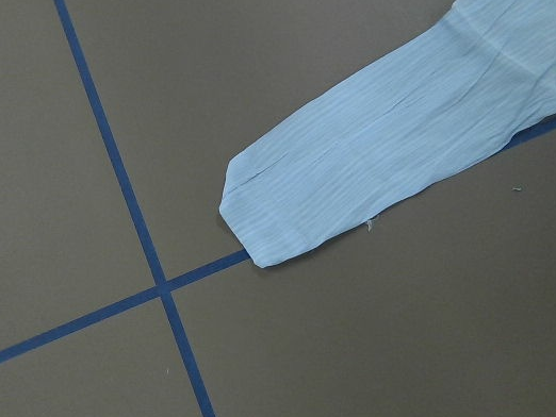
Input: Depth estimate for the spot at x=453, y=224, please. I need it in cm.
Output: 44.7 centimeters
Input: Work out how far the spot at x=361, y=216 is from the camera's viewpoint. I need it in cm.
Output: 44.5 centimeters
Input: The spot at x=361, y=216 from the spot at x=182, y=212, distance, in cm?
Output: 16.2 centimeters
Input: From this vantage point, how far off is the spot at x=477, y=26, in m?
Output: 0.483 meters
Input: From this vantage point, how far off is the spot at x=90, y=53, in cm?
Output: 48.6 centimeters
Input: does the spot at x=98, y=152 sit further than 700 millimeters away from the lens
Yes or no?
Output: No
